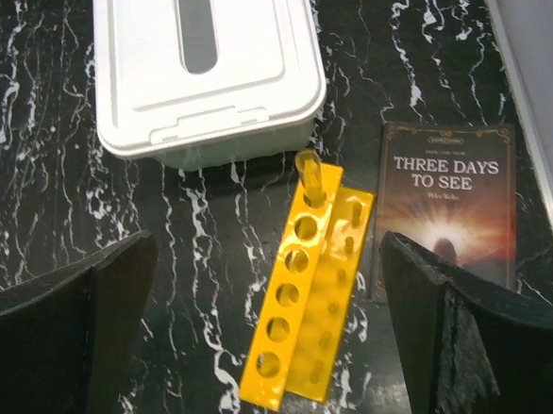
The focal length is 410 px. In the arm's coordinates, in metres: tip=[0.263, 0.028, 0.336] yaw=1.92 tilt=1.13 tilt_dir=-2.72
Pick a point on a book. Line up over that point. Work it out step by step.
Book: at (446, 171)
Going straight down, the gripper lands at: (325, 278)
Offset right in the image ≈ 0.140 m
Offset up in the image ≈ 0.116 m
Image right, in the arm's axes = (cos(yaw), sin(yaw)) = (cos(1.92), sin(1.92)) = (-0.342, 0.940)
Image up, in the arm's axes = (-sin(yaw), cos(yaw)) = (-0.940, -0.342)
Move = offset right × image right + offset up × image up = 0.140 × (-0.342, 0.940) + 0.116 × (-0.940, -0.342) = (-0.157, 0.092) m
New position = tip + move = (0.263, 0.028) + (-0.157, 0.092) = (0.106, 0.120) m
Distance to move = √((-0.157)² + 0.092²) = 0.182 m
Already lined up (within 0.02 m)? 0.182 ≥ 0.02, so no
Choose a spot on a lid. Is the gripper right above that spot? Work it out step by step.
Lid: at (210, 70)
Going straight down, the gripper lands at: (325, 278)
Offset right in the image ≈ -0.087 m
Offset up in the image ≈ 0.181 m
Image right, in the arm's axes = (cos(yaw), sin(yaw)) = (cos(1.92), sin(1.92)) = (-0.342, 0.940)
Image up, in the arm's axes = (-sin(yaw), cos(yaw)) = (-0.940, -0.342)
Move = offset right × image right + offset up × image up = -0.087 × (-0.342, 0.940) + 0.181 × (-0.940, -0.342) = (-0.140, -0.144) m
New position = tip + move = (0.263, 0.028) + (-0.140, -0.144) = (0.123, -0.116) m
Distance to move = √((-0.140)² + (-0.144)²) = 0.201 m
Lined up (within 0.02 m)? 0.201 ≥ 0.02, so no
